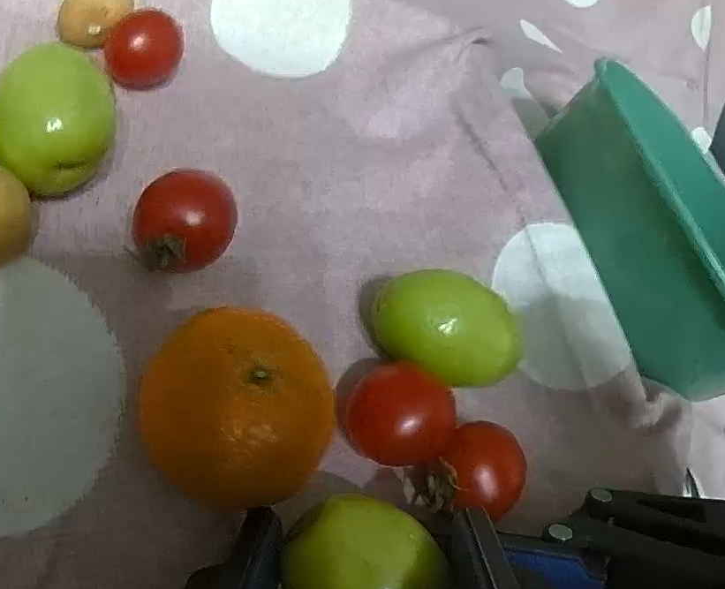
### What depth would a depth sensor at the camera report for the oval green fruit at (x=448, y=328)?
roughly 6.2 inches

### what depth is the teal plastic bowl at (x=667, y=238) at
roughly 7.6 inches

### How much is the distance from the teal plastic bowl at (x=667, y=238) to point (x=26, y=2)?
roughly 10.4 inches

